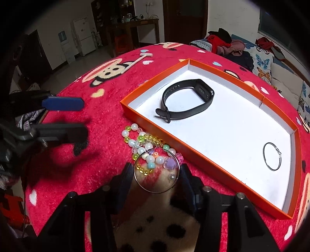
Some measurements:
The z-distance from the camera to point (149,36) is 1789 mm.
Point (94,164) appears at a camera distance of 127 mm.
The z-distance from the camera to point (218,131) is 138 mm.
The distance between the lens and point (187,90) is 185 mm.
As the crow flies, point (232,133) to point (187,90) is 101 mm.
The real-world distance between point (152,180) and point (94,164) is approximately 71 mm.
